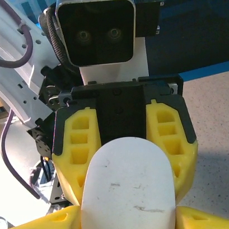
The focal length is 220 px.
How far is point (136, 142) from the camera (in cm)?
10.7
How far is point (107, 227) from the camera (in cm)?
8.5
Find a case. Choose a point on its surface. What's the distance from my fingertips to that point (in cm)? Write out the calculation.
Where the fingertips would meet: at (128, 218), depth ~ 9.3 cm
Case: at (129, 201), depth ~ 8.9 cm
Ahead = object depth - fingertip depth = 8.9 - 9.3 = -0.4 cm
Right of the fingertips ~ 0.0 cm
Down from the fingertips ~ -0.8 cm
Total distance = sqrt(ahead**2 + right**2 + down**2) = sqrt((-0.4)**2 + 0.0**2 + (-0.8)**2) = 0.9 cm
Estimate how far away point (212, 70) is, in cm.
66.8
